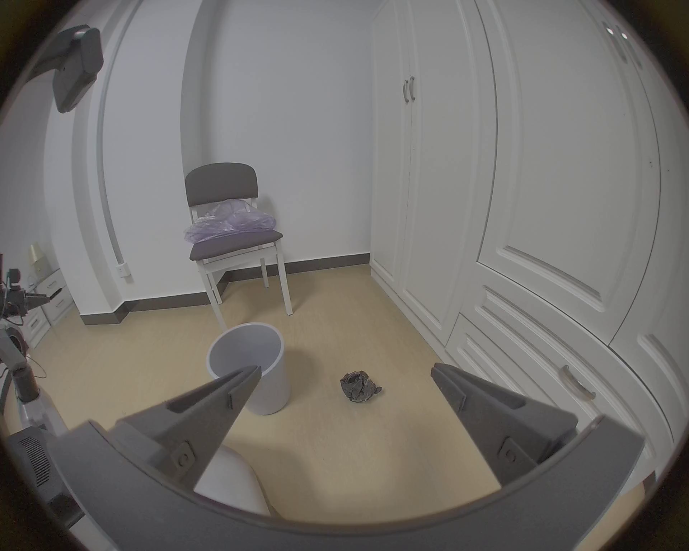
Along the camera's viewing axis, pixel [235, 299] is 107.5 centimeters out.
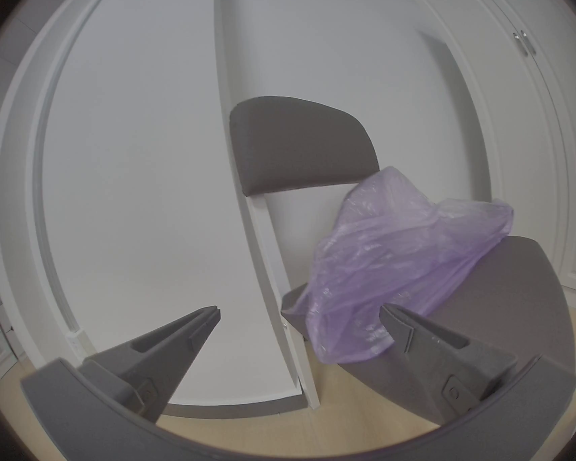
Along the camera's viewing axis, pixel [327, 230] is 61.1 centimeters out.
